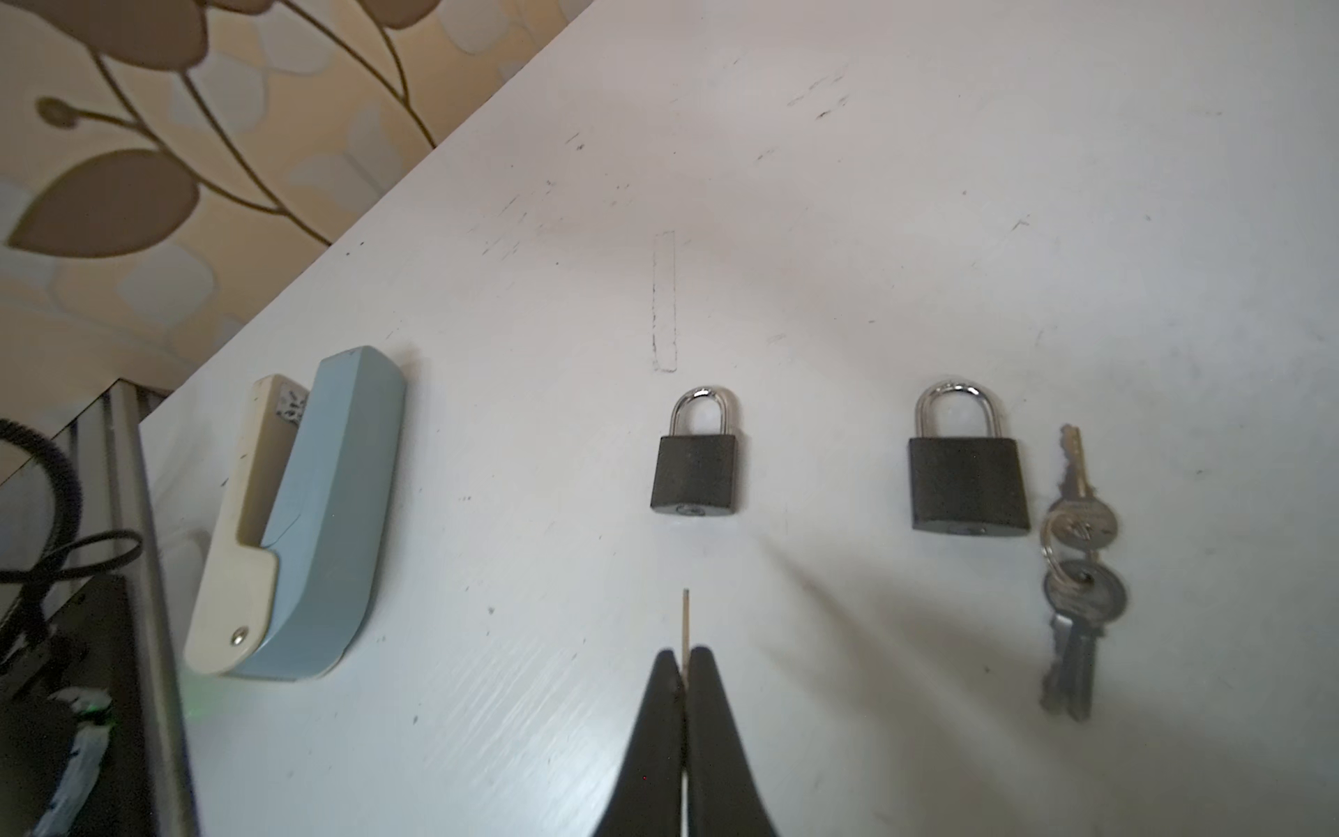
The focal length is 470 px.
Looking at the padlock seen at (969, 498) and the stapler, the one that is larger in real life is the stapler.
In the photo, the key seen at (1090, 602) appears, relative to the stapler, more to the right.
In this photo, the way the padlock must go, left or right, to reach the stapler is left.
